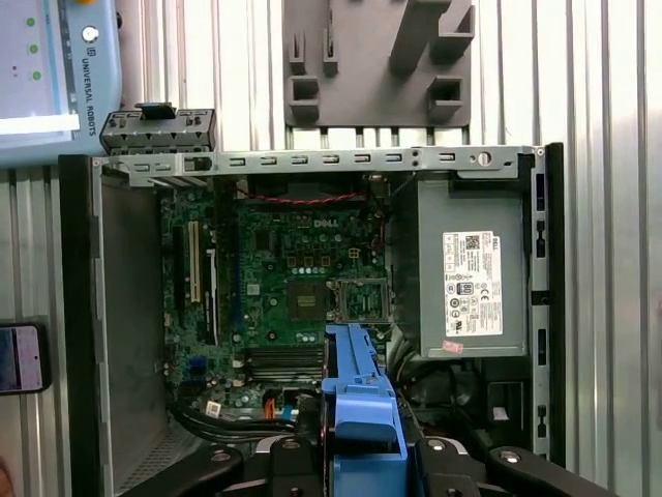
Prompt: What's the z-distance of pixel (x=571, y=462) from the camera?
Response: Close to 46.8 cm.

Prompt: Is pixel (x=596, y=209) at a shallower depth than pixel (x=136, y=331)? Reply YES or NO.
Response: NO

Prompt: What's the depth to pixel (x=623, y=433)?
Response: It's 46.7 cm away.

